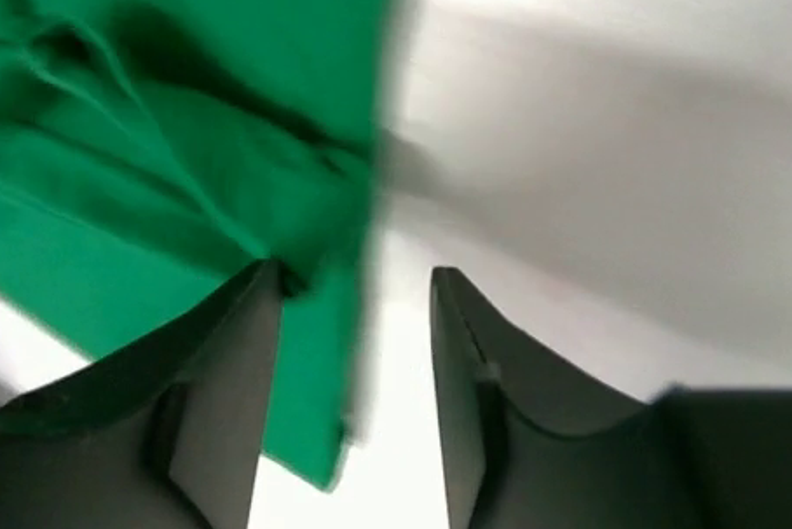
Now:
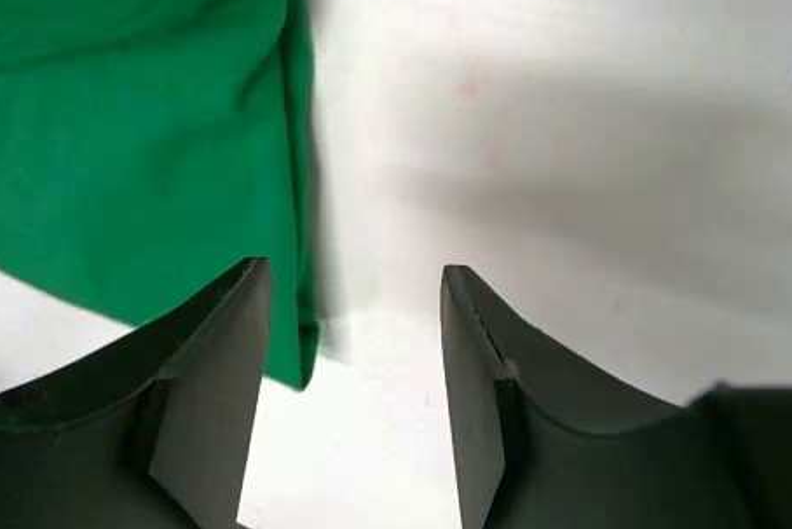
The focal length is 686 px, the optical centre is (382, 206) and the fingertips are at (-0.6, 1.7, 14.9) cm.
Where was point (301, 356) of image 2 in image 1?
[330, 456]
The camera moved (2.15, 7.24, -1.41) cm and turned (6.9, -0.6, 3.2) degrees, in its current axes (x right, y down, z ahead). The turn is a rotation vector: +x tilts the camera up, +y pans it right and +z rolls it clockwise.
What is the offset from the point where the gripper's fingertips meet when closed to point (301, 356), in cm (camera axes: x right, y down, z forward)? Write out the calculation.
Same point in image 1: (330, 456)
Lens distortion: small
Without the rotation = (330, 456) rotated by (-6.9, 0.6, -3.2) degrees = (352, 557)
Shift in y = 557 − 356 = 201 px
Pixels from centre = 557 − 206 = 351 px
Depth = (focal length × move down − pixels from centre × move ahead) ÷ shift = (686 × 7.24 − 351 × (-1.41)) ÷ 201 = (4966.64 − (-494.91)) ÷ 201 = 5461.55 ÷ 201 = 27.2 cm
Right of the camera = (x − centre x) × depth ÷ focal length = (301 − 382) × 27.2 ÷ 686 = -3.2 cm
Down from the camera = (y − centre y) × depth ÷ focal length = (356 − 206) × 27.2 ÷ 686 = 5.9 cm
Offset = (right, down, depth) − fingertips = (-3.2, 5.9, 27.2) − (-0.6, 1.7, 14.9) = (-2.6, 4.2, 12.3) cm
Would the fingertips close on that exact spot? no
